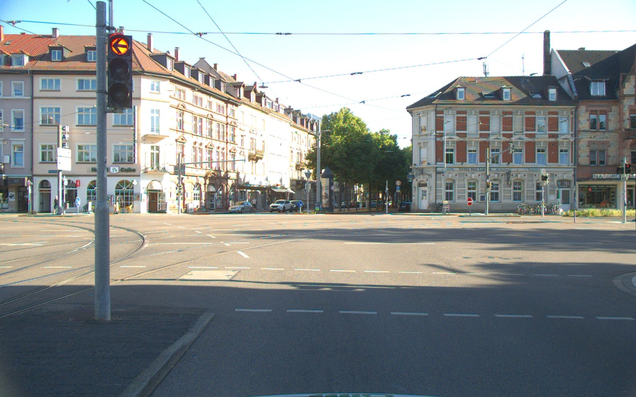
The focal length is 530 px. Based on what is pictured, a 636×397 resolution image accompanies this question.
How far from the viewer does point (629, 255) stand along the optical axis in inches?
559

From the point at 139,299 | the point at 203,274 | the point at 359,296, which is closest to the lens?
the point at 139,299

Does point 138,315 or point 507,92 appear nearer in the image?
point 138,315

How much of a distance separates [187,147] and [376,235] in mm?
46883

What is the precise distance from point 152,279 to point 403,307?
4342 mm

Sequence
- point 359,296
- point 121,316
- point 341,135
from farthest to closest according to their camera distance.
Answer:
point 341,135, point 359,296, point 121,316

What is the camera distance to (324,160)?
69167mm

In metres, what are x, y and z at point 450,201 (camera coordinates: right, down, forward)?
(13.70, 0.66, 57.86)

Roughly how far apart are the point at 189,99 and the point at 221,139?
371 inches

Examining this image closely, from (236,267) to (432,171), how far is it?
161 feet

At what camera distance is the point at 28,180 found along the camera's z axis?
184ft

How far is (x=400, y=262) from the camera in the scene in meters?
12.2

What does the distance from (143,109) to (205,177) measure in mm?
13013

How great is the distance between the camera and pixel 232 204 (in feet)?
246

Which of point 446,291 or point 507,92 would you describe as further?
point 507,92

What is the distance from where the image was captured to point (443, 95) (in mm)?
59097

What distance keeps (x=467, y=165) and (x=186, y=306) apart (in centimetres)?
5371

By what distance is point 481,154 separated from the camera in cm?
5796

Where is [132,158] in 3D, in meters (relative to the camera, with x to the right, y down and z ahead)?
(-20.52, -3.79, 57.55)

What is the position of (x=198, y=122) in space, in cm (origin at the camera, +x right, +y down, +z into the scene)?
(-1535, -850, 6562)

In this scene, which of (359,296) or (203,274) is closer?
(359,296)

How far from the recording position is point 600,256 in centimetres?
1396

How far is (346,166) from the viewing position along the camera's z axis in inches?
2709
